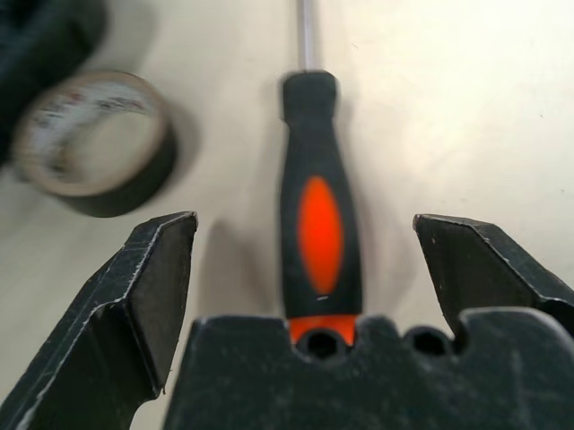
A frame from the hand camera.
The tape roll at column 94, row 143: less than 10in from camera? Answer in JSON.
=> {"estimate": true}
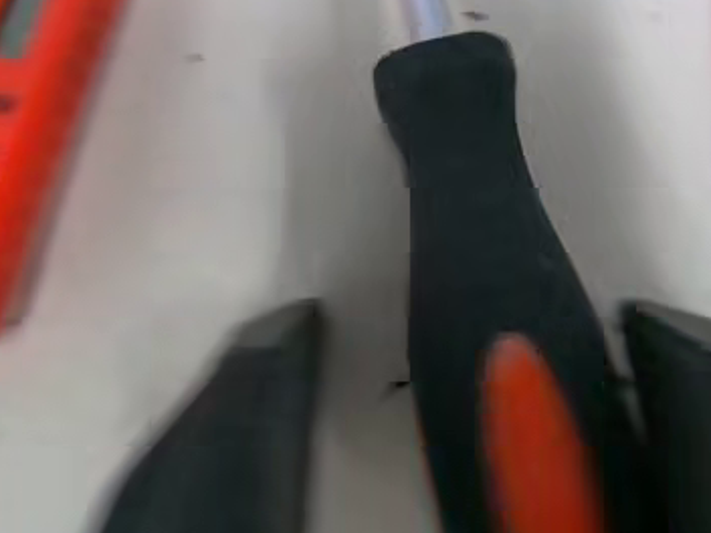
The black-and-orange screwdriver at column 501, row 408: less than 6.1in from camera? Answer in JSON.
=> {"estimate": true}
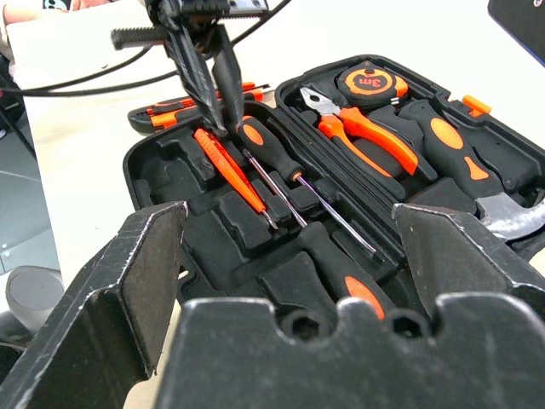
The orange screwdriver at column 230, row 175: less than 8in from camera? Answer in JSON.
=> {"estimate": false}
